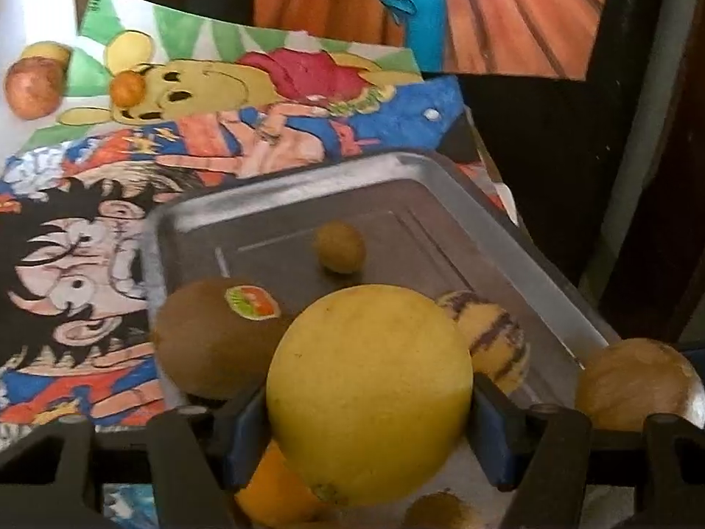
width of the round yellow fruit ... 2 inches.
